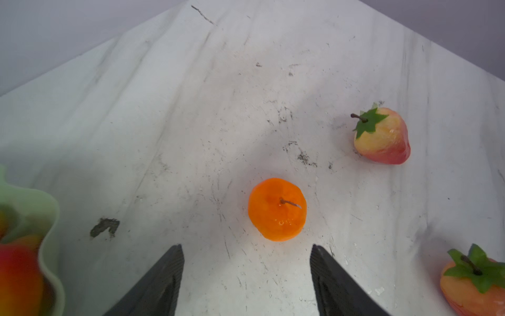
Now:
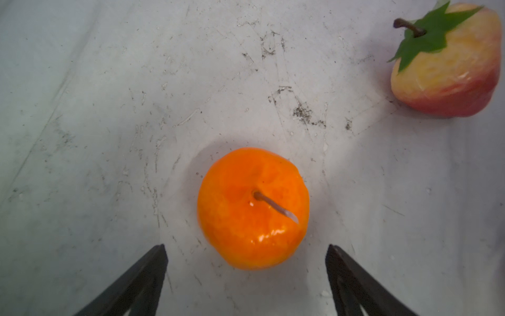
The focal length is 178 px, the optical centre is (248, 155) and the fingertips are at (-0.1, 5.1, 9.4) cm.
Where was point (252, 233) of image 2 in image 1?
[279, 218]
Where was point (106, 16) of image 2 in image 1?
[185, 94]
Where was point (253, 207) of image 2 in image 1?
[280, 206]
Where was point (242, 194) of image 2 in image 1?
[274, 200]
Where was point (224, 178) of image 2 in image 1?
[265, 192]
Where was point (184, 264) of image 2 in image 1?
[236, 243]
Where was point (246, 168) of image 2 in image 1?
[275, 187]
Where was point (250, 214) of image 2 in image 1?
[278, 209]
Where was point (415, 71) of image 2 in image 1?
[363, 140]
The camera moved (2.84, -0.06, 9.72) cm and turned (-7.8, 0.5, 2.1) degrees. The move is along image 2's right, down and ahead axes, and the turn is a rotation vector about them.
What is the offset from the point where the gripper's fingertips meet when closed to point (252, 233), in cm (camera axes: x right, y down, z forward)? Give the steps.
Match in image 1: (279, 218)
Lens distortion: small
With the camera's turn undone = (279, 218) rotated by (7.8, -0.5, -2.1) degrees = (278, 191)
Shift in y = 191 - 233 = -42 px
Pixels from centre = 191 - 155 = 36 px
Depth = (focal length * move down - pixels from centre * move ahead) / shift = (178 * (-0.06) - 36 * 9.72) / (-42) = (-10.68 - 349.92) / (-42) = -360.6 / (-42) = 8.6 cm
Right of the camera ≈ 0.2 cm
Down from the camera ≈ 3.5 cm
Offset = (right, down, depth) - fingertips = (0.2, 3.5, 8.6) - (-0.1, 5.1, 9.4) = (0.3, -1.6, -0.8) cm
Between the fingers? maybe
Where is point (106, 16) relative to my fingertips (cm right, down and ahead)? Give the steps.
Match in image 1: (185, 94)
Lens distortion: small
With the camera's turn undone = (185, 94) rotated by (7.8, -0.5, -2.1) degrees = (177, 68)
Shift in x = 177 - 106 = 71 px
Pixels from centre = 177 - 248 = -71 px
Depth = (focal length * move right - pixels from centre * move ahead) / shift = (178 * 2.84 - (-71) * 9.72) / 71 = (505.52 - (-690.12)) / 71 = 1195.64 / 71 = 16.8 cm
Right of the camera ≈ -13.4 cm
Down from the camera ≈ -12.2 cm
Offset = (right, down, depth) - fingertips = (-13.4, -12.2, 16.8) - (-0.1, 5.1, 9.4) = (-13.3, -17.3, 7.4) cm
Between the fingers? no
